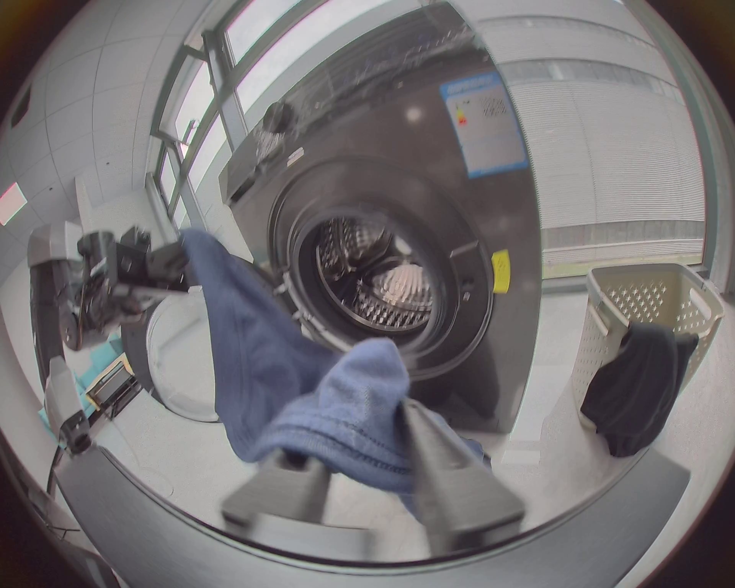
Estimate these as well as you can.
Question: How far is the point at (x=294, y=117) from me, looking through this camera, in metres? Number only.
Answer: 0.22

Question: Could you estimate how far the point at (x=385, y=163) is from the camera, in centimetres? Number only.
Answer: 22

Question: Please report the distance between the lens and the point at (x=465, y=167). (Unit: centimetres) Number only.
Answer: 18

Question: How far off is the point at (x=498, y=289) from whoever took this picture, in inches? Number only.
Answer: 9

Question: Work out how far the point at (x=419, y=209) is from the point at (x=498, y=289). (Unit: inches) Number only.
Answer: 6

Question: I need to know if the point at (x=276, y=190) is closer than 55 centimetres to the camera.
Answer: Yes

